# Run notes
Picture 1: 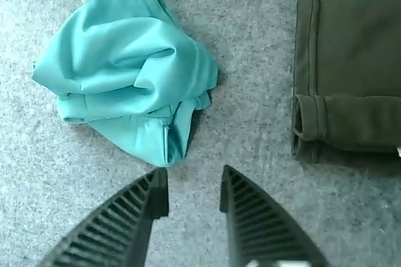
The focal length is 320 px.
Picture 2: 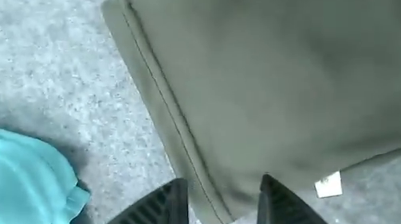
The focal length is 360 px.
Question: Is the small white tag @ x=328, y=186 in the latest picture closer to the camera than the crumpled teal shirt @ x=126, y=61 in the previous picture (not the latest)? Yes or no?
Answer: Yes

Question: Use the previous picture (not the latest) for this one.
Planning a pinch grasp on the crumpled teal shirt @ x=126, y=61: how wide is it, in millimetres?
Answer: 156

